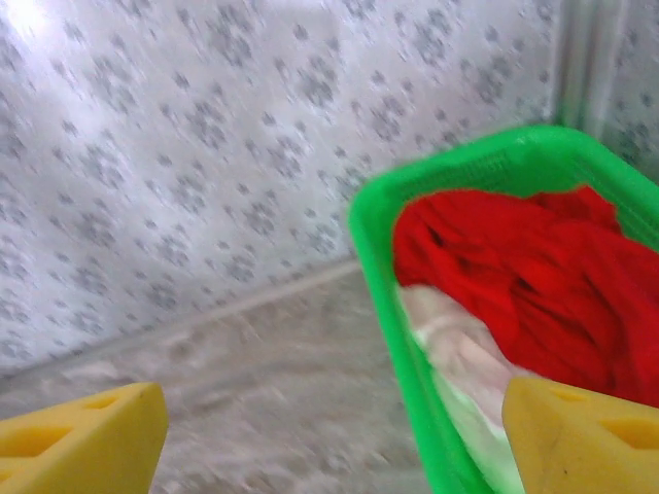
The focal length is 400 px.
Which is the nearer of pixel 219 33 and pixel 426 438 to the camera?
pixel 426 438

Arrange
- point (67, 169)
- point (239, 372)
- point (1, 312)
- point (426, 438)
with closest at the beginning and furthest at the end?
point (426, 438)
point (67, 169)
point (239, 372)
point (1, 312)

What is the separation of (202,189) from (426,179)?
251 millimetres

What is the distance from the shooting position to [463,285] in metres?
0.332

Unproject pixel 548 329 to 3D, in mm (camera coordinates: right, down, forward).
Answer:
(180, 68, 330)

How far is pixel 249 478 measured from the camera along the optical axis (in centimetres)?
38.1

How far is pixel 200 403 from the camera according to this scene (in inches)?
17.76

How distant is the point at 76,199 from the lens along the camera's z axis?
1.380 ft

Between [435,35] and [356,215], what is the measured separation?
18.8 cm

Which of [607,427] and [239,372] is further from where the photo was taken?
[239,372]

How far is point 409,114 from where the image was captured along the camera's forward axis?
1.391ft

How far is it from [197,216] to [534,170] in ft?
1.286

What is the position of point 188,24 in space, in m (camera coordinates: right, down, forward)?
(-0.118, -0.185, 0.330)

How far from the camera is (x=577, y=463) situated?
0.068 m

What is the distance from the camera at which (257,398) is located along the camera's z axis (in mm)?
435

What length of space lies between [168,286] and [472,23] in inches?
18.14

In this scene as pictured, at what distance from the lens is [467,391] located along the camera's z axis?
302 mm

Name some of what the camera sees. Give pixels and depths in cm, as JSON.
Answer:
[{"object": "crumpled red t-shirt", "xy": [515, 268], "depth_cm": 33.9}, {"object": "green basket", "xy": [377, 268], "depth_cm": 37.8}]
